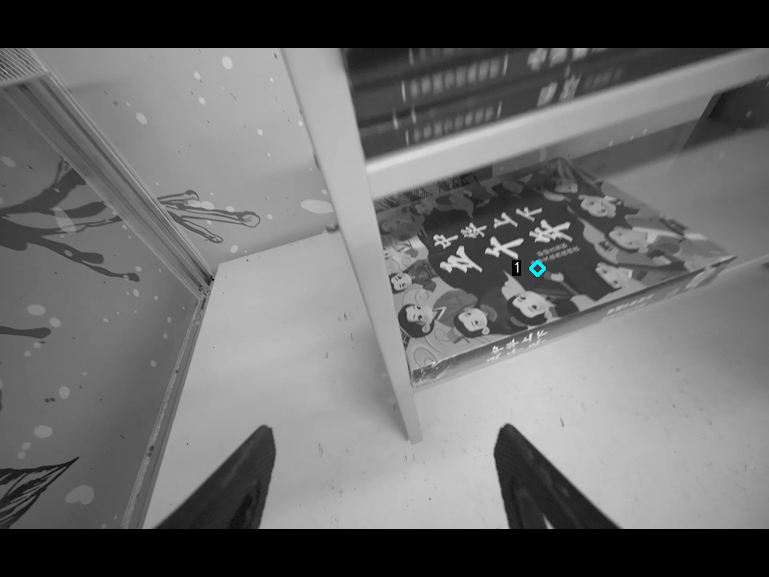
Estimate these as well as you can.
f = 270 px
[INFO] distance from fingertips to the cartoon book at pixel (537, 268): 17.2 centimeters.
